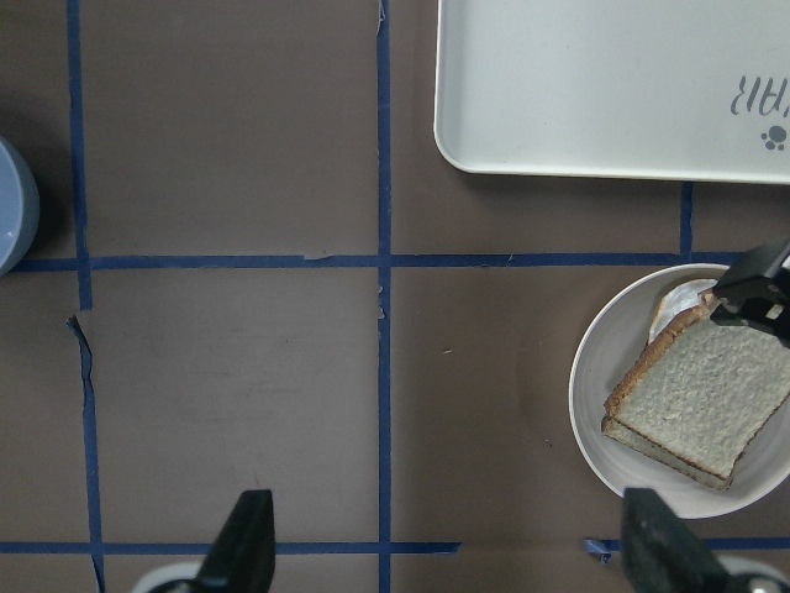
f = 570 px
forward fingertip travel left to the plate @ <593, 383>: 11.6 in
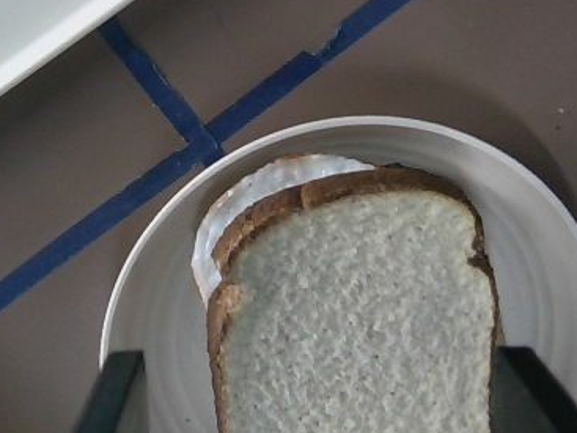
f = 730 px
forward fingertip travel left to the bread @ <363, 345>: 3.7 in
